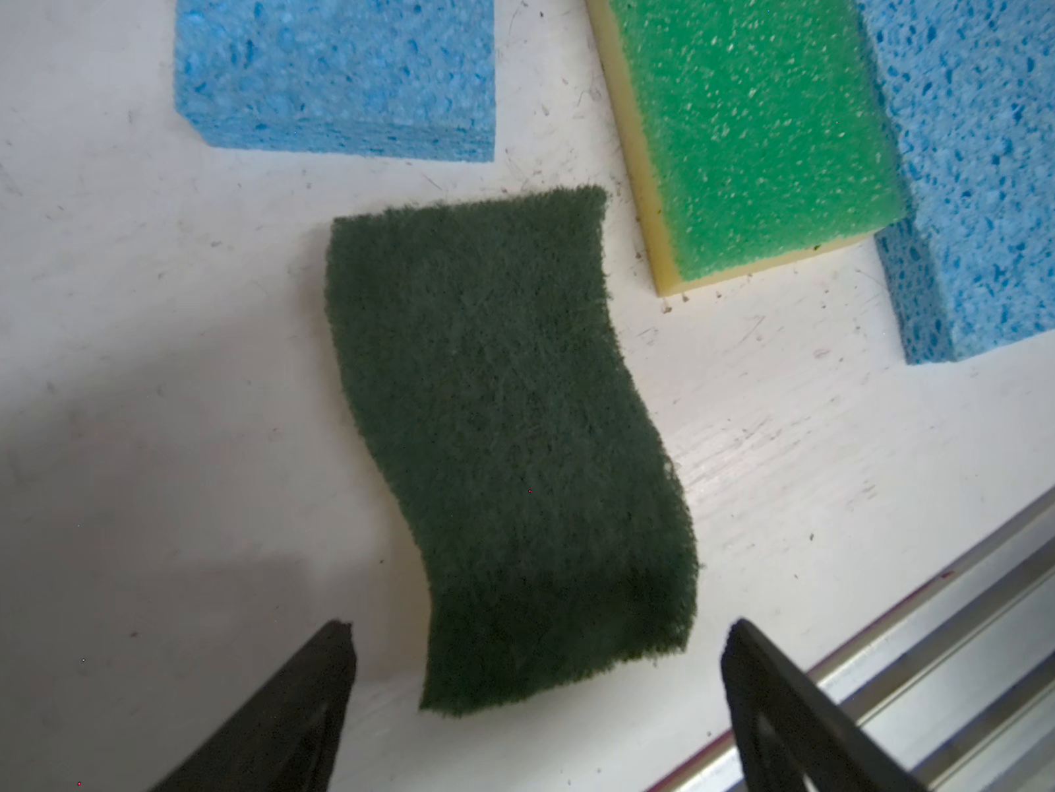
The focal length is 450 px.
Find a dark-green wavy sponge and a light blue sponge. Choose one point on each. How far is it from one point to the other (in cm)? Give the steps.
Dark-green wavy sponge: at (513, 441), depth ≈ 10.4 cm
Light blue sponge: at (297, 75), depth ≈ 10.7 cm
Gap across the image ≈ 9.7 cm
Depth gap = 10.7 - 10.4 = 0.3 cm
Straight-line distance = sqrt(gap across the image^2 + depth gap^2) = sqrt(9.7^2 + 0.3^2) = 9.7 cm
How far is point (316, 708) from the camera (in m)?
0.080
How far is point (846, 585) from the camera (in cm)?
13.9
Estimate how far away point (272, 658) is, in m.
0.115
